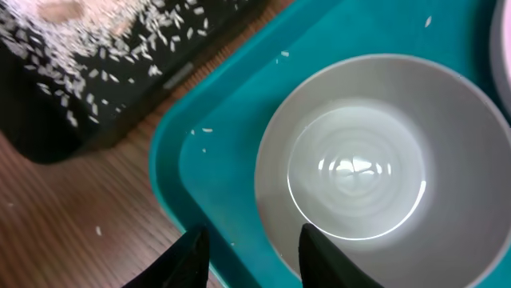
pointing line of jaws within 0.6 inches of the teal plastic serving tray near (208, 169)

no

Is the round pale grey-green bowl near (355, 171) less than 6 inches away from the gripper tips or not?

yes

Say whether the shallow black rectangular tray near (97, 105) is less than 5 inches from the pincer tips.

no

